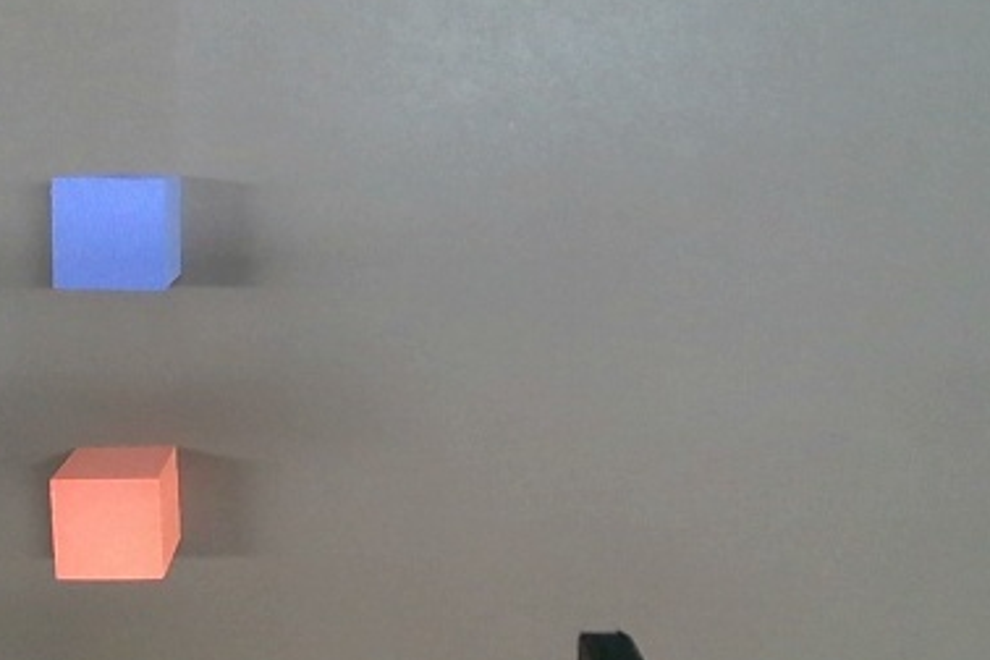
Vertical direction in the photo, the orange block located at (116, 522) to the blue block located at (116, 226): up.
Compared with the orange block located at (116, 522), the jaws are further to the right in the image.
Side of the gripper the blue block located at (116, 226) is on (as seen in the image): left
